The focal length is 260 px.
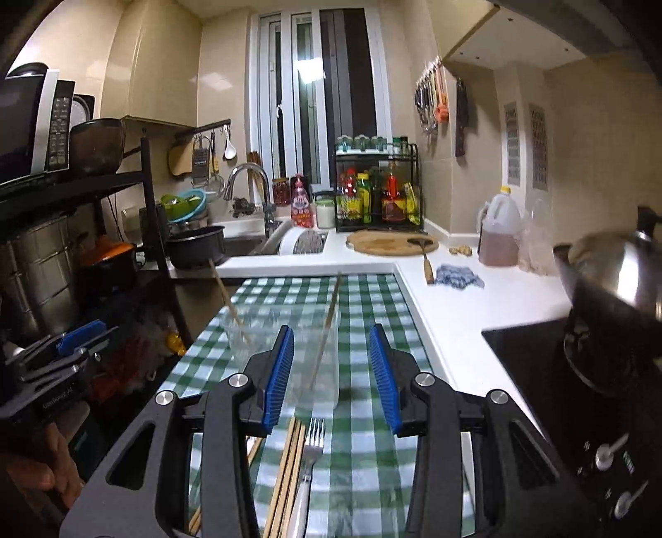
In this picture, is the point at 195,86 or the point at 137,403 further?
the point at 195,86

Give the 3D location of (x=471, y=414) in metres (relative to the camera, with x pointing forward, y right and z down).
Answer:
(0.064, 0.046, 0.047)

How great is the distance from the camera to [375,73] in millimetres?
1058

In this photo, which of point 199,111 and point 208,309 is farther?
point 199,111

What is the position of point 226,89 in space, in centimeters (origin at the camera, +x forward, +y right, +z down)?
(105.9, -57.9, -101.0)

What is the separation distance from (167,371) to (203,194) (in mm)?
895

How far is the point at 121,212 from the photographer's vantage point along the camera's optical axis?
34.12 inches

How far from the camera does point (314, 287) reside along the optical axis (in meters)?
0.733

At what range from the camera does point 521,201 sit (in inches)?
25.14

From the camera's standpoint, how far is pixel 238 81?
104.7 cm

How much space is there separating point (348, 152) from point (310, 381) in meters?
0.997

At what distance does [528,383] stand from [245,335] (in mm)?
395

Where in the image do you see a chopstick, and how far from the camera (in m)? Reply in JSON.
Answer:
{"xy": [327, 331], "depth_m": 0.288}

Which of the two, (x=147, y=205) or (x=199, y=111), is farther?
(x=199, y=111)

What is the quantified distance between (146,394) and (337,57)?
6.010 feet

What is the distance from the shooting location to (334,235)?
1.119 m

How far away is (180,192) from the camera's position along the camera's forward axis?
1282mm

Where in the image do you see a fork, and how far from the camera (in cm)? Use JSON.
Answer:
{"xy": [308, 459], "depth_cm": 25.4}

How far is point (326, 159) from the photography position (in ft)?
4.177
